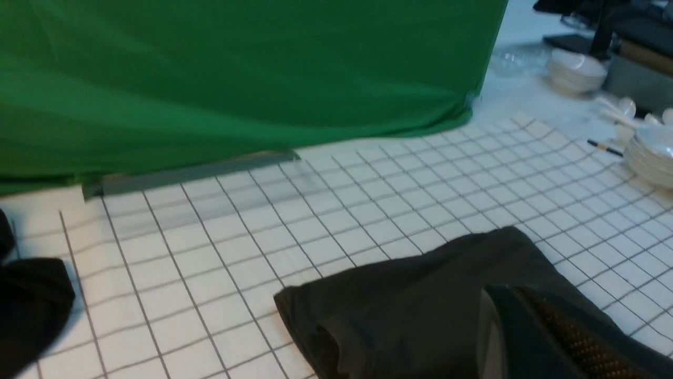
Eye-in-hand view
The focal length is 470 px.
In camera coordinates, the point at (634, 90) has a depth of 108 cm.
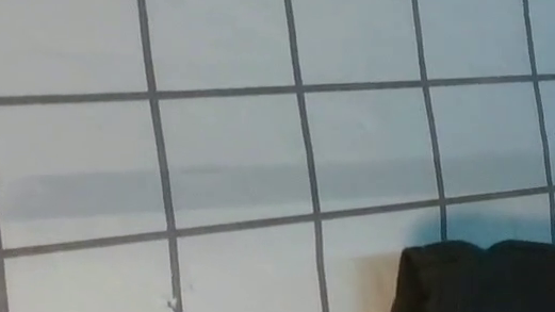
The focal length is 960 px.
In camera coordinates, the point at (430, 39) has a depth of 31 cm.
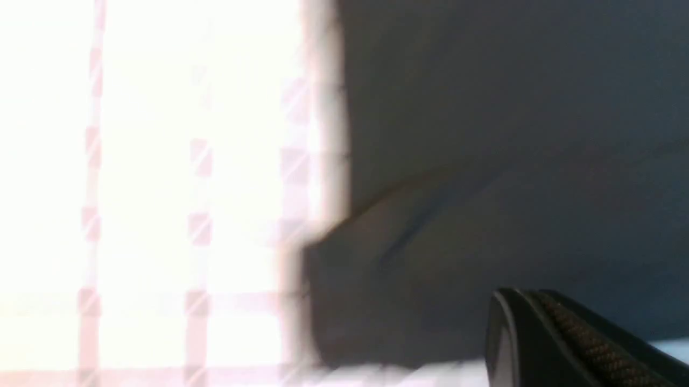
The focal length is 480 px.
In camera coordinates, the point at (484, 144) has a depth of 31 cm.
